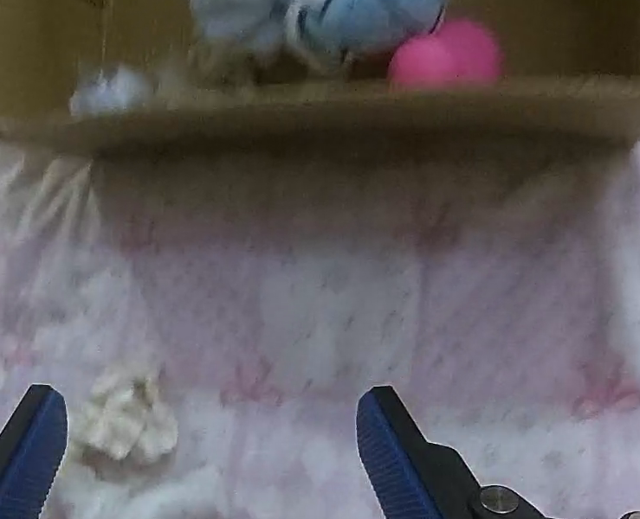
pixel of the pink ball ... (449, 54)
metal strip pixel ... not in the image
